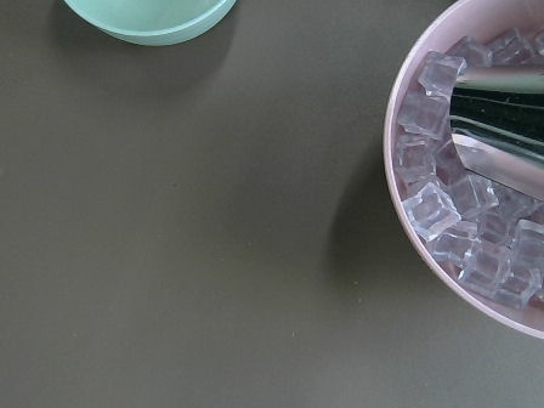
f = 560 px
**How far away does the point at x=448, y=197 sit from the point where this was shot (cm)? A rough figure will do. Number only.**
31

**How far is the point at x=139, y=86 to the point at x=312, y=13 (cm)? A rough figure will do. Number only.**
14

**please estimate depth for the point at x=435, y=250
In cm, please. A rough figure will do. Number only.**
32

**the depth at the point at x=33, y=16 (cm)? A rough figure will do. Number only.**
42

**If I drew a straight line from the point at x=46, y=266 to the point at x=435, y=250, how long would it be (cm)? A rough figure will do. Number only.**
25

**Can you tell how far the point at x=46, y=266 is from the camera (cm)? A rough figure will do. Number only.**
38

